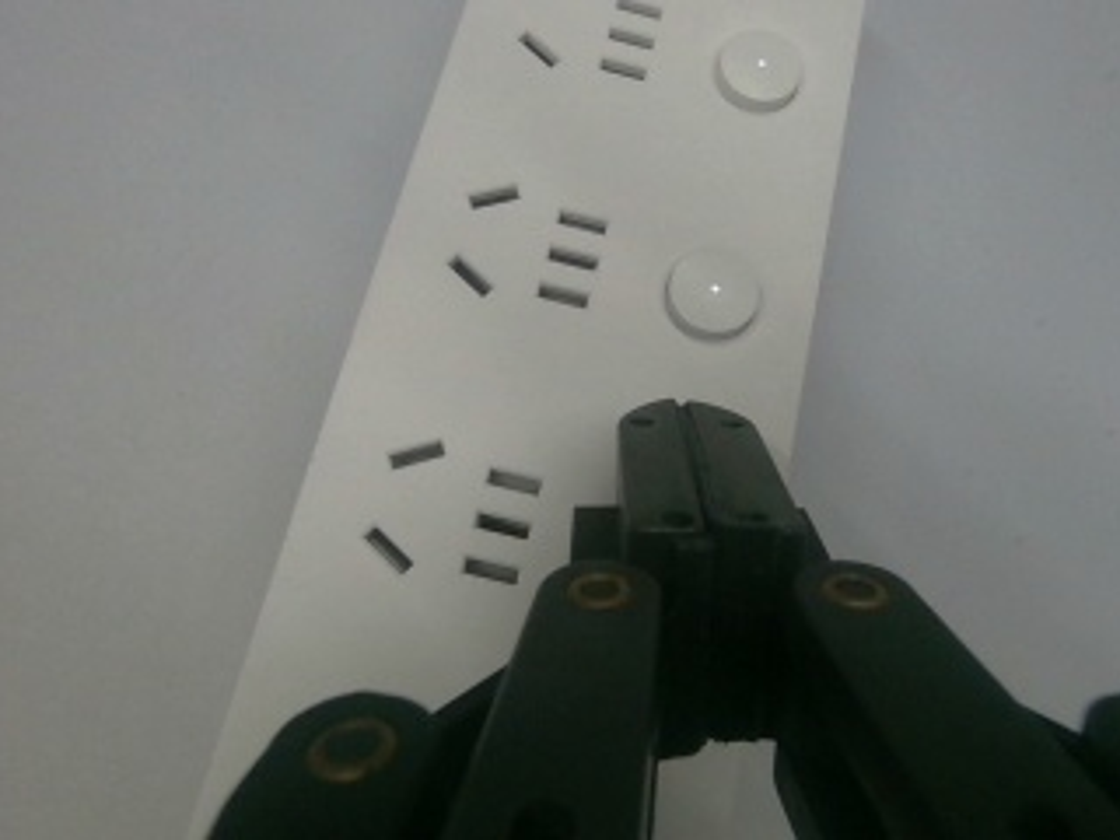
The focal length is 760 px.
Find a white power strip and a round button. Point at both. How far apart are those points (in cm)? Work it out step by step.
White power strip: at (596, 274), depth ≈ 12.2 cm
Round button: at (757, 68), depth ≈ 13.4 cm
Difference in the image plane ≈ 4.8 cm
Depth difference = 13.4 - 12.2 = 1.2 cm
Straight-line distance = √(difference in the image plane² + depth difference²) = √(4.8² + 1.2²) = 4.9 cm
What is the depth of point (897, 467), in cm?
15.0
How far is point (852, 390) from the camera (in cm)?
15.3
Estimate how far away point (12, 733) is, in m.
0.12
